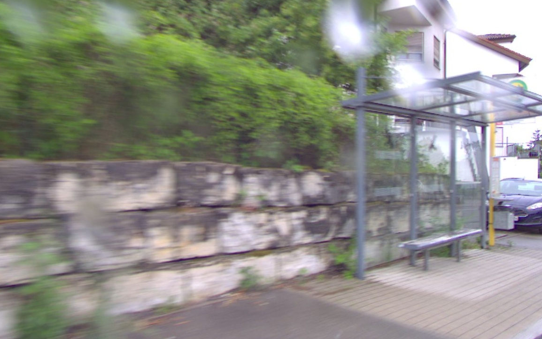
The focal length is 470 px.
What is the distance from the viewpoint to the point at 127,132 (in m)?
5.17

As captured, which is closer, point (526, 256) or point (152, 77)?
point (152, 77)

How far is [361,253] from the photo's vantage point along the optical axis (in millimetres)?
6782

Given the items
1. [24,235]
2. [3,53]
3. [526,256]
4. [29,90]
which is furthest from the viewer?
[526,256]

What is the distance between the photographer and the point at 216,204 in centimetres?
530

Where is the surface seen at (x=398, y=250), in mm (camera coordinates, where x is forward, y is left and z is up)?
(7864, -2071, -1290)

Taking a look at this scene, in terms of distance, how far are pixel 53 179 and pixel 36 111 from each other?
0.89 meters

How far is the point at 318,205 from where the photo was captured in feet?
21.6

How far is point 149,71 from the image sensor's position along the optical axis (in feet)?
16.2

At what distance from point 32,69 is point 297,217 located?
355 centimetres

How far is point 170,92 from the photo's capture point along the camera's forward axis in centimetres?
572

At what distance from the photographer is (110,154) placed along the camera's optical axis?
4.99 meters

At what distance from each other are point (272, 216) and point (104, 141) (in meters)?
2.21

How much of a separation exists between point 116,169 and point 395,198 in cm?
521

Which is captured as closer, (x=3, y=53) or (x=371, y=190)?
(x=3, y=53)

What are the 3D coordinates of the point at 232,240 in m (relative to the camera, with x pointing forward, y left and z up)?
(5.22, 0.43, -0.77)

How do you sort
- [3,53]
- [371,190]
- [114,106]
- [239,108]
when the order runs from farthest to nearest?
1. [371,190]
2. [239,108]
3. [114,106]
4. [3,53]

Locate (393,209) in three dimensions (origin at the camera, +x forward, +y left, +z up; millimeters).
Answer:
(7929, -1998, -636)

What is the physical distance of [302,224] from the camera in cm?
614

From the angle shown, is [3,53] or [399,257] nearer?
[3,53]

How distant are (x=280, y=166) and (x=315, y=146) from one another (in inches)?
54.3

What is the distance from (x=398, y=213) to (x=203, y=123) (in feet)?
12.8

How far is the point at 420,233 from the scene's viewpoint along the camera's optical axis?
8.36 m
